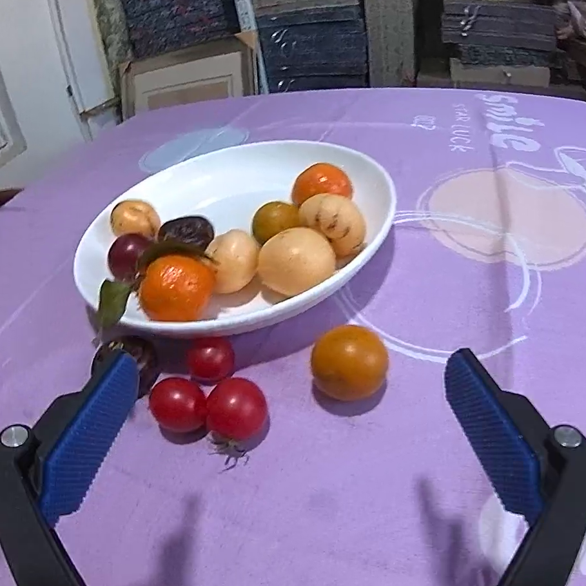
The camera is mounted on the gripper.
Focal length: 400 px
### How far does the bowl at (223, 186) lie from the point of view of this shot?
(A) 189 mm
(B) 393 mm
B

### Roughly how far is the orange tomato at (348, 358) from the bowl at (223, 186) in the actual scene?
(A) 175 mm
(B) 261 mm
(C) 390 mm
B

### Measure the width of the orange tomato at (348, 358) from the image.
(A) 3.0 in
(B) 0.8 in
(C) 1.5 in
C

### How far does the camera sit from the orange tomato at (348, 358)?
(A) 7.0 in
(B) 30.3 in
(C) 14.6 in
A

